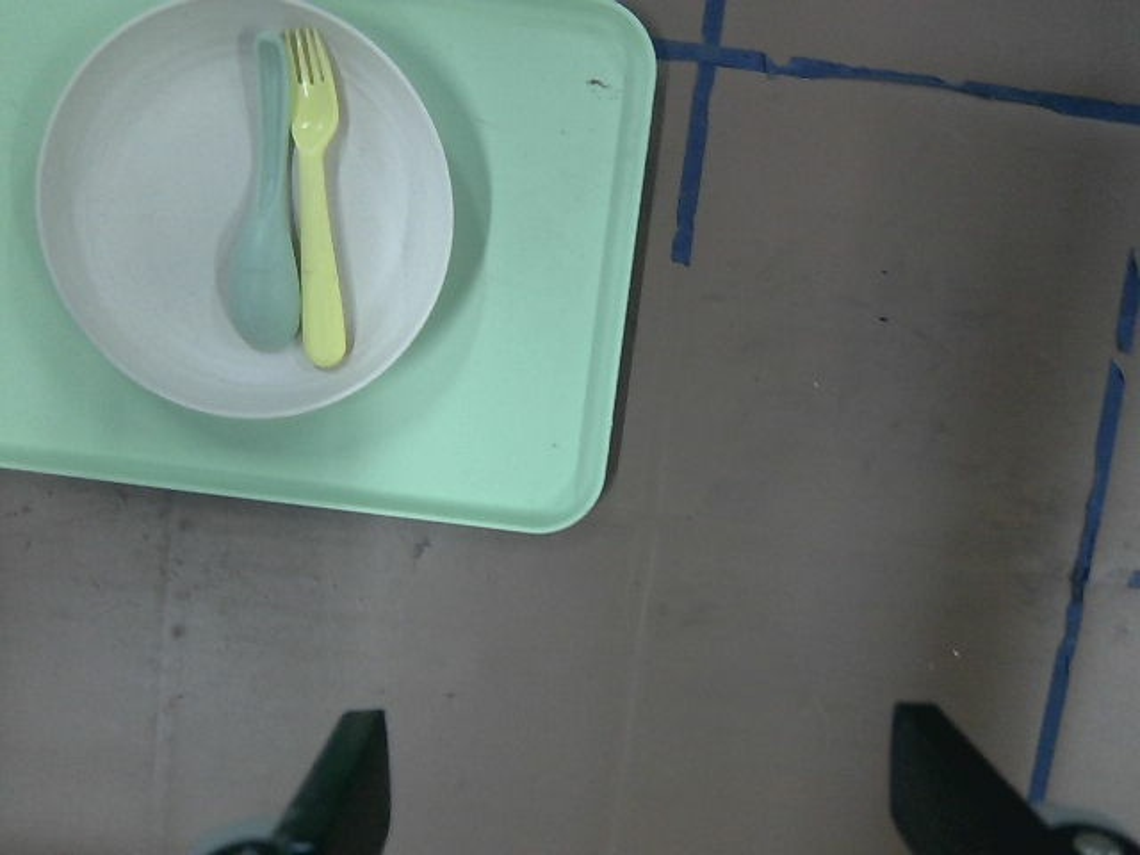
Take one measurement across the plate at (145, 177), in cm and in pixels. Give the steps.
Real size ≈ 20.0 cm
Opposite edges: (38, 209), (451, 209)
Size in pixels = 451 − 38 = 413 px
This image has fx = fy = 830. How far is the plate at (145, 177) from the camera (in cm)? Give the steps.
Depth = focal length × real size / size in pixels = 830 × 20.0 / 413 = 40.2 cm
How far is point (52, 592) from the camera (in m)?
0.44
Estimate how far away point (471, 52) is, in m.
0.41
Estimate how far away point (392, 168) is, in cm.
41.6
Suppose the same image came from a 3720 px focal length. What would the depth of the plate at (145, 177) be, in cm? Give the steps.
Depth = focal length × real size / size in pixels = 3720 × 20.0 / 413 = 180.1 cm
